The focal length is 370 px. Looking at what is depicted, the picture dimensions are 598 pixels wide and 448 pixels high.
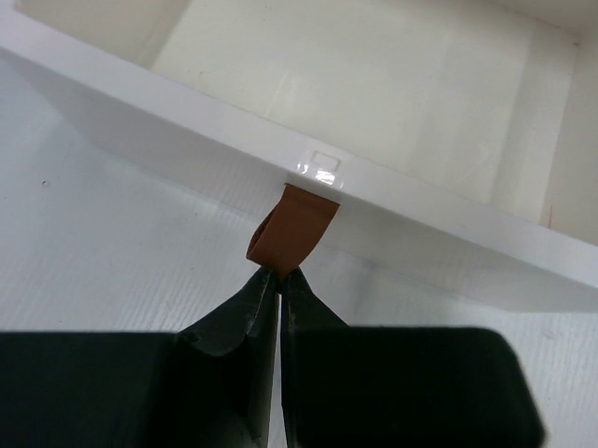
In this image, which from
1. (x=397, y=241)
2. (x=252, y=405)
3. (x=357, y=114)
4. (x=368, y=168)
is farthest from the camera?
(x=357, y=114)

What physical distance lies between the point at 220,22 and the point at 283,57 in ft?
0.136

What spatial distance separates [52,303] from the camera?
166 mm

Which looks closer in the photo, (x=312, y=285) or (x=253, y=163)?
(x=253, y=163)

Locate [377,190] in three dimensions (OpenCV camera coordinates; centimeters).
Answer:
(2.6, -1.2, 11.5)

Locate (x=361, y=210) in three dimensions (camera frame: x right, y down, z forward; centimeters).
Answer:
(2.2, -0.7, 12.3)

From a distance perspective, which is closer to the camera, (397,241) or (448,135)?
(397,241)

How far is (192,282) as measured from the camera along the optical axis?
174mm

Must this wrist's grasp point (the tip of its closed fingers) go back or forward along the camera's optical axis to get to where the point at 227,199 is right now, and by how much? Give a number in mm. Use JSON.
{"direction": "forward", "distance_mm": 26}

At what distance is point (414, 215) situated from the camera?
4.50 inches

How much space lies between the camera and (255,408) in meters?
0.070

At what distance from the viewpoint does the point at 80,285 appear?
169mm

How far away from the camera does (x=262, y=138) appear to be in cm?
11.6

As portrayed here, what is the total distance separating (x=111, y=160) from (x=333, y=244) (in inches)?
4.70

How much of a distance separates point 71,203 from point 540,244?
7.83 inches

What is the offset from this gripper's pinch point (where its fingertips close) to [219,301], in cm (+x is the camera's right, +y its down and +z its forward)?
(-3.1, 1.7, 2.4)

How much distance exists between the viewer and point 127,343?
33 millimetres

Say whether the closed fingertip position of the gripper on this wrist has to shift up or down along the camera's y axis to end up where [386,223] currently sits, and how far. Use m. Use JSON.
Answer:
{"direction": "up", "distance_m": 0.019}

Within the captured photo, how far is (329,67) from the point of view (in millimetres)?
205

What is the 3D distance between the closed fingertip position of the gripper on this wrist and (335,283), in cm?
4.0

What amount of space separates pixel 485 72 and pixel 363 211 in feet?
0.505

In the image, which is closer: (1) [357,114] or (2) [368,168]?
(2) [368,168]

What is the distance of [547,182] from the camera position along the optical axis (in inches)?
7.95

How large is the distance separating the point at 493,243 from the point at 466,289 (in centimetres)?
6.2

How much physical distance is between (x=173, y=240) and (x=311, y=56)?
5.02 inches

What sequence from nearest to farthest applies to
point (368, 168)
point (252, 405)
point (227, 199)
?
point (252, 405), point (368, 168), point (227, 199)

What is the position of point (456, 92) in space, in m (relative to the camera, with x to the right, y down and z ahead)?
(0.093, -0.079, 0.209)
